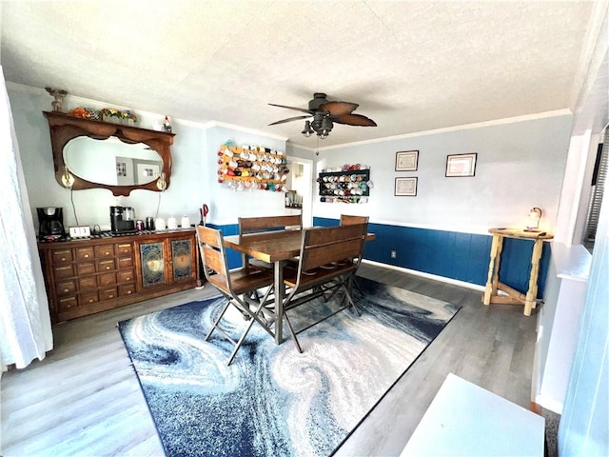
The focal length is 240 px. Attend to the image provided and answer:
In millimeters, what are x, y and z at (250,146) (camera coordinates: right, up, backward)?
(-818, 1253, -3719)

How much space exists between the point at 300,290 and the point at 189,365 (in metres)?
0.96

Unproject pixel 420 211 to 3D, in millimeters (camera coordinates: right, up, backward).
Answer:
(1809, 261, -3822)

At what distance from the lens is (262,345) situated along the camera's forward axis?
2014 millimetres

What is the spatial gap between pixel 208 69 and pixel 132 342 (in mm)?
2293

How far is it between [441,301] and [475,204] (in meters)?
1.43

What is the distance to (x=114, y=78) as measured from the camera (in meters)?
2.13

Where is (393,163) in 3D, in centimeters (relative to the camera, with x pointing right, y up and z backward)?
(149, 109, -408)

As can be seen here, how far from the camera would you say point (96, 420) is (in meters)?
1.34

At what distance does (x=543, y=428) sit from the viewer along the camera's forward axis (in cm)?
85

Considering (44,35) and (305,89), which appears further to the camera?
(305,89)

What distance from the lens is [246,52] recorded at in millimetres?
1688

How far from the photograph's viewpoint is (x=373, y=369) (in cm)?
176

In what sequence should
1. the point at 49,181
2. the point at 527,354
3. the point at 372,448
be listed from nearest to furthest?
1. the point at 372,448
2. the point at 527,354
3. the point at 49,181

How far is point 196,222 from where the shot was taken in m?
3.64

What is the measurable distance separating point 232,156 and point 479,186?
3.39 m

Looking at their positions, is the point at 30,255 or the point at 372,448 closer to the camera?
the point at 372,448

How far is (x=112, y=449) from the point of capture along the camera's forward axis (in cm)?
119

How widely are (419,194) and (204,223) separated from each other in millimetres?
3296

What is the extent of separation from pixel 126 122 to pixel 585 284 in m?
4.20

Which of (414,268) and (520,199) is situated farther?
(414,268)

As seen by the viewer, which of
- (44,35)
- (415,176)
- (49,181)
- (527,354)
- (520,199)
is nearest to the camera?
(44,35)

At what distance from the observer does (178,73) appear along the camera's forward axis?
2014mm
